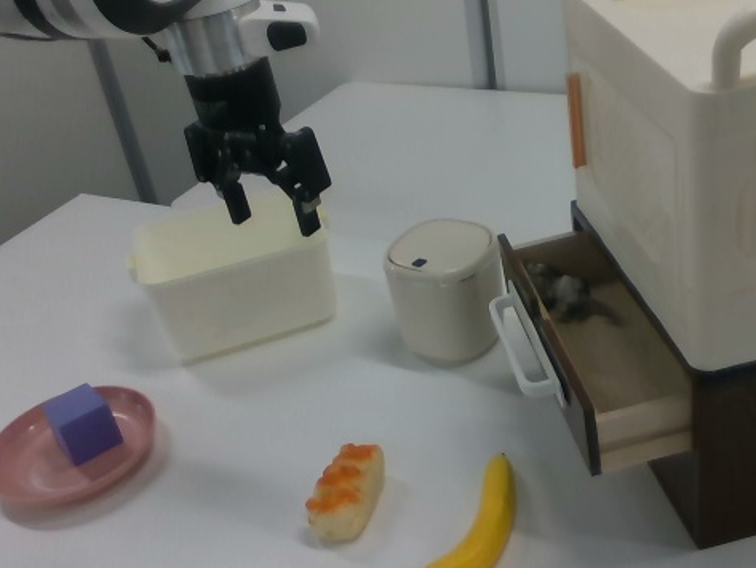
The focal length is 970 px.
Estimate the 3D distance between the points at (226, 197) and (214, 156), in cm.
4.3
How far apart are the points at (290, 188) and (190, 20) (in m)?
0.169
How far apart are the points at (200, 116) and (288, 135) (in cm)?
7.9
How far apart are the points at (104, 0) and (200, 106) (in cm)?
16.0
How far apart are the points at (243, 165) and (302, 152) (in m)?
0.077
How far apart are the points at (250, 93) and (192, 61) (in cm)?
5.5
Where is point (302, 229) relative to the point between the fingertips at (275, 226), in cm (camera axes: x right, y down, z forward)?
3.2, 0.6, -3.6
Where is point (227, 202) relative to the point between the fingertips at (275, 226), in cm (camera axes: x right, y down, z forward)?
-4.7, -2.4, 0.2
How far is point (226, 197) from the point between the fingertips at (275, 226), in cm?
5.6
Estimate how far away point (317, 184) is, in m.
0.880
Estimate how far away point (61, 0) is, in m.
0.715
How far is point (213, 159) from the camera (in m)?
0.954
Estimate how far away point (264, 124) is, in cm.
86.2
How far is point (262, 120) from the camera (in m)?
0.859
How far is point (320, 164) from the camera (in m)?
0.879
